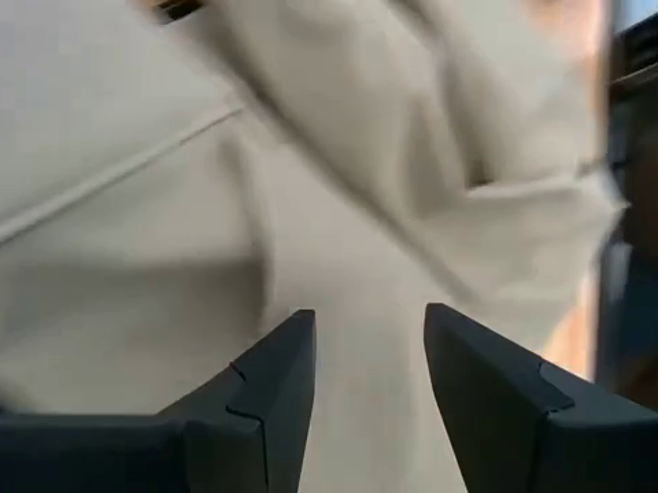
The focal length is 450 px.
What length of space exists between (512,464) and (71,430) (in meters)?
0.062

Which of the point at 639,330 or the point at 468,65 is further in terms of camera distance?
the point at 639,330

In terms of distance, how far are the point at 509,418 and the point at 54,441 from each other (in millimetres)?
61

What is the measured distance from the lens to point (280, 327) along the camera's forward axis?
0.091 meters

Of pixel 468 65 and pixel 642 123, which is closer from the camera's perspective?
pixel 468 65

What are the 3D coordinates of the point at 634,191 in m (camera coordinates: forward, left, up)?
(0.673, -0.464, 0.084)

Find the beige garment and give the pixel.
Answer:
[159, 206]

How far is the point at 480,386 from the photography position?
0.250ft

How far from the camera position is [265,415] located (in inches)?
2.46

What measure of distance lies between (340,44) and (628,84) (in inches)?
10.10

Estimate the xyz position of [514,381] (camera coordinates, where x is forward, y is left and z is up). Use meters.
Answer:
(0.067, -0.028, -0.021)

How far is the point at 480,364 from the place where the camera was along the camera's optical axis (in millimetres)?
76

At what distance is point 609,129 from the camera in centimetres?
32.9

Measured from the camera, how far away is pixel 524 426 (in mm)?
63

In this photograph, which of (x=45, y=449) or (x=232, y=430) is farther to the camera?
(x=232, y=430)

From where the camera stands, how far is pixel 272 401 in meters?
0.066

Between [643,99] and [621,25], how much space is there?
0.303 feet

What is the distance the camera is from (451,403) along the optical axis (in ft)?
0.292
